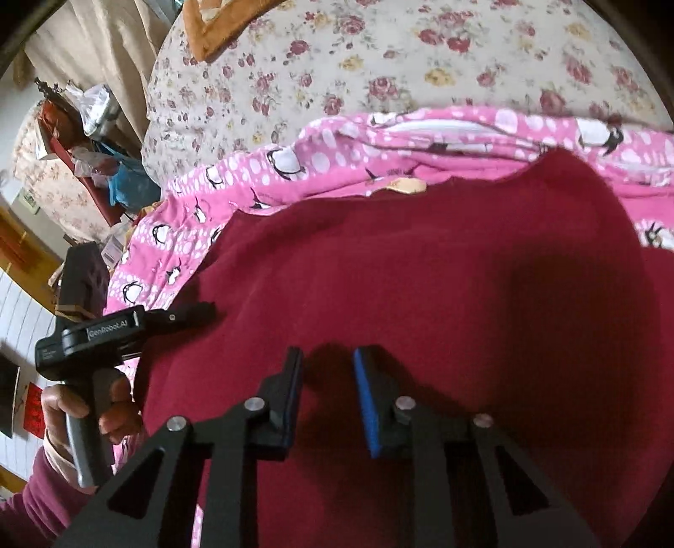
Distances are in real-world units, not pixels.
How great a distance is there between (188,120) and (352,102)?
42.4cm

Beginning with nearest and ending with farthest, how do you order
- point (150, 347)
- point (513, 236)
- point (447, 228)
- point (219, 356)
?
point (513, 236)
point (447, 228)
point (219, 356)
point (150, 347)

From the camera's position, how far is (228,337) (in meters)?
0.162

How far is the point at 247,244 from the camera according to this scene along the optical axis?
0.200 m

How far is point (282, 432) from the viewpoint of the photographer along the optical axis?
2.76 inches

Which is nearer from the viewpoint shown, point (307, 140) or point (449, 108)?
point (449, 108)

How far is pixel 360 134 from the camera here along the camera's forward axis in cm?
20.7

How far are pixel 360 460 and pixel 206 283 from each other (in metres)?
0.195

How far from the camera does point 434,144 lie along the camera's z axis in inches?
6.63

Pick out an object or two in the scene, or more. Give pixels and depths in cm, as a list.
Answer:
- red garment (421,274): 12.2 cm

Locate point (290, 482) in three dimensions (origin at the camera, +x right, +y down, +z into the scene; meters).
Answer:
(-0.015, 0.084, 0.088)

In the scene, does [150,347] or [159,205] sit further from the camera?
[159,205]

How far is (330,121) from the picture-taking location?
209mm

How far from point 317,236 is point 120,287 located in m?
0.499

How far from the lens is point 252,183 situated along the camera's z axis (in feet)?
1.058

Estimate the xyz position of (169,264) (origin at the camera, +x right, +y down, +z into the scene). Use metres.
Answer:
(-0.310, -0.048, 0.448)

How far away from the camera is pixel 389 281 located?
5.06 inches

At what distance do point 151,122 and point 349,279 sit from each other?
778mm
